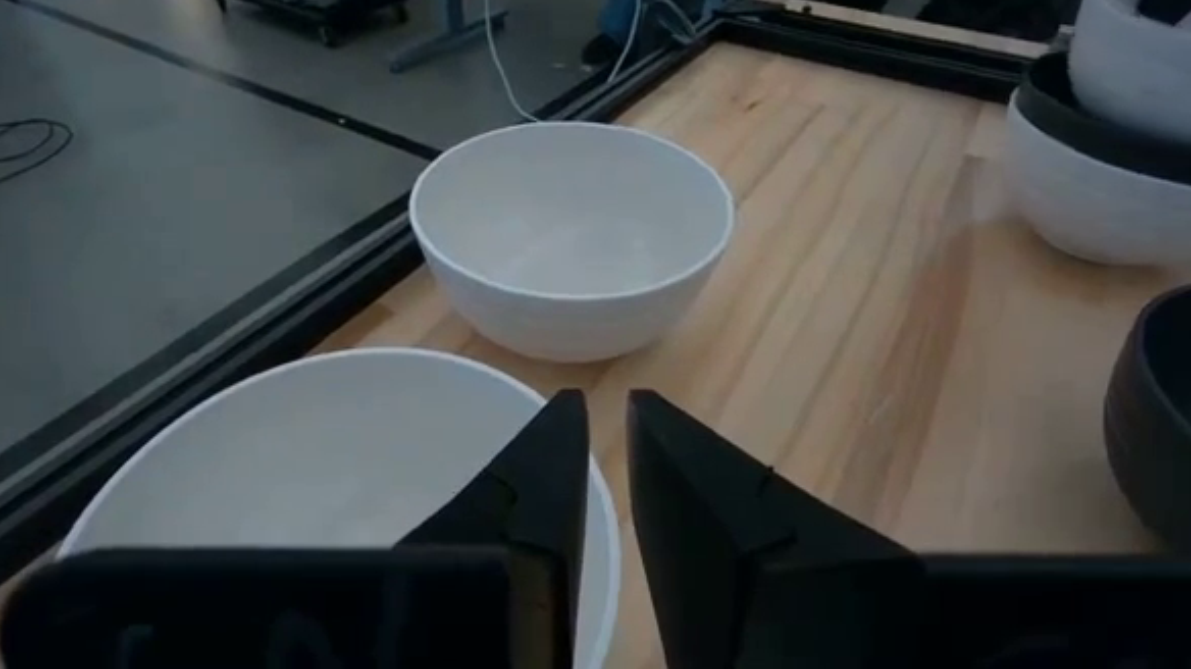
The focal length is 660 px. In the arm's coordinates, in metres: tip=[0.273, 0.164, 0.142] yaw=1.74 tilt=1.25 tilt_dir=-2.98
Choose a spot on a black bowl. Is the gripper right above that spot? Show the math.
Black bowl: at (1171, 478)
Where the gripper would land: below the image
Gap right in the image ≈ 0.200 m
Gap up in the image ≈ 0.065 m
Image right, in the arm's axes = (cos(yaw), sin(yaw)) = (cos(1.74), sin(1.74)) = (-0.168, 0.986)
Image up, in the arm's axes = (-sin(yaw), cos(yaw)) = (-0.986, -0.168)
Move = gap right * image right + gap up * image up = 0.200 * (-0.168, 0.986) + 0.065 * (-0.986, -0.168) = (-0.098, 0.186) m
Goal = tip + move = (0.273, 0.164) + (-0.098, 0.186) = (0.175, 0.350) m
Distance to move = sqrt((-0.098)^2 + 0.186^2) = 0.210 m
Lined up (within 0.02 m)? 0.210 >= 0.02, so no
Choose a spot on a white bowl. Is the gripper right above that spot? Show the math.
White bowl: at (574, 215)
Where the gripper would land: below the image
Gap right in the image ≈ 0.001 m
Gap up in the image ≈ 0.254 m
Image right, in the arm's axes = (cos(yaw), sin(yaw)) = (cos(1.74), sin(1.74)) = (-0.168, 0.986)
Image up, in the arm's axes = (-sin(yaw), cos(yaw)) = (-0.986, -0.168)
Move = gap right * image right + gap up * image up = 0.001 * (-0.168, 0.986) + 0.254 * (-0.986, -0.168) = (-0.251, -0.042) m
Goal = tip + move = (0.273, 0.164) + (-0.251, -0.042) = (0.022, 0.122) m
Distance to move = sqrt((-0.251)^2 + (-0.042)^2) = 0.254 m
Lined up (within 0.02 m)? 0.254 >= 0.02, so no
